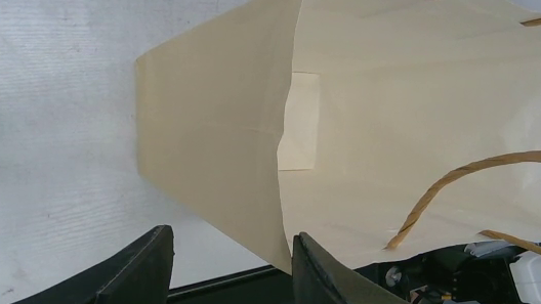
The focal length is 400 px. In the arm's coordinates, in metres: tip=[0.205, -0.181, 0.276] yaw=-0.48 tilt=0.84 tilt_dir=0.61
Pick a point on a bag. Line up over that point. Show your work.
Bag: pixel (309, 112)
Going straight down, the gripper lands at: (113, 167)
Offset right in the picture ~ 0.219 m
Offset up in the picture ~ 0.055 m
Picture right, in the arm's axes = (cos(yaw), sin(yaw)) = (cos(-0.48), sin(-0.48)) = (0.887, -0.462)
Picture up, in the arm's axes = (-sin(yaw), cos(yaw)) = (0.462, 0.887)
Move = offset right * picture right + offset up * picture up = 0.219 * (0.887, -0.462) + 0.055 * (0.462, 0.887) = (0.220, -0.052) m
Target = tip + move = (0.205, -0.181) + (0.220, -0.052) = (0.425, -0.233) m
Distance to move = sqrt(0.220**2 + (-0.052)**2) = 0.226 m
Already lined up (within 0.02 m)? 0.226 >= 0.02, so no
